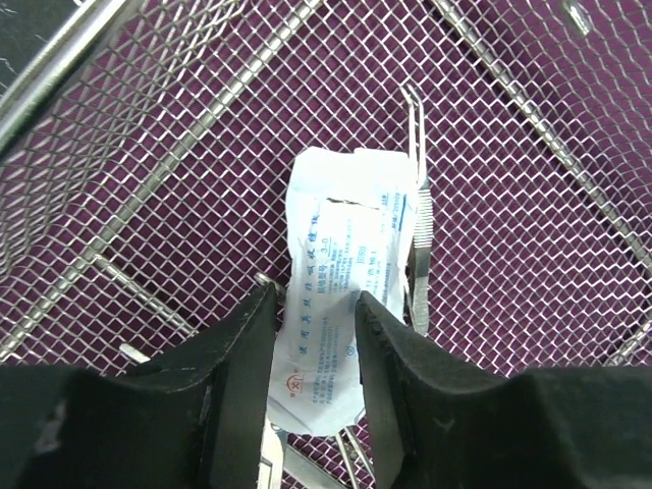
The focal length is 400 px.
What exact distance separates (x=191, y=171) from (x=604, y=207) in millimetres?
170

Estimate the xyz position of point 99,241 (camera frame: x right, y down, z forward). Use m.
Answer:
(-0.080, -0.002, 0.144)

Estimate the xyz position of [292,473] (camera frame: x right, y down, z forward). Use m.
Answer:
(-0.011, 0.098, 0.173)

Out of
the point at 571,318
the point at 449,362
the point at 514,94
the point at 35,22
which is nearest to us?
the point at 449,362

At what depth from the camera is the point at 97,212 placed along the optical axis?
0.141 m

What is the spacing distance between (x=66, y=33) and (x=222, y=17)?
0.195 feet

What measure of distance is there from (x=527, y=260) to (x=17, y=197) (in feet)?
0.591

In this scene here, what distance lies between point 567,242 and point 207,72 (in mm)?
160

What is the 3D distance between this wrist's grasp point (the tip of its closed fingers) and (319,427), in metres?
0.052

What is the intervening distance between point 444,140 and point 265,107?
6.9 cm

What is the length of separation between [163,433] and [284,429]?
0.116m

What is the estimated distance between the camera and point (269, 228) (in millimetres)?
151

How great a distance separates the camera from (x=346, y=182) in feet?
0.435

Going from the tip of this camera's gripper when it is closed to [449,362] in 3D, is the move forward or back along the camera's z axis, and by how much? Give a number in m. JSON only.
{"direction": "back", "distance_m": 0.069}

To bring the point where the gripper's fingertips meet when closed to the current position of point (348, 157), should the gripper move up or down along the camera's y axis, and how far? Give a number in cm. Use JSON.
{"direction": "up", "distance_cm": 4.9}

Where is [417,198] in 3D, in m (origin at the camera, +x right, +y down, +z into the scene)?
(0.035, -0.017, 0.142)

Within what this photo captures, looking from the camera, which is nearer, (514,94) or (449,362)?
(449,362)

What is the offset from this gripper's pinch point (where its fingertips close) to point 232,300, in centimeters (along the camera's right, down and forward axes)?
(-3.2, 0.2, 0.6)

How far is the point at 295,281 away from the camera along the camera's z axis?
13.8 cm

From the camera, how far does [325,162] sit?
0.430ft

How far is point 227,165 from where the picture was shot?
0.476 ft

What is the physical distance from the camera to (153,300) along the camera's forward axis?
0.495ft

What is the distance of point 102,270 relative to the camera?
0.478 feet

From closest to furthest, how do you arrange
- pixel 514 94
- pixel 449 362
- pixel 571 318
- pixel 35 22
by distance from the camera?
pixel 449 362 → pixel 35 22 → pixel 514 94 → pixel 571 318

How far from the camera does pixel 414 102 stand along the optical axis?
147 mm

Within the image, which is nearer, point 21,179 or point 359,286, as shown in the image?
point 21,179

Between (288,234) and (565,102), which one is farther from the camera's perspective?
(565,102)
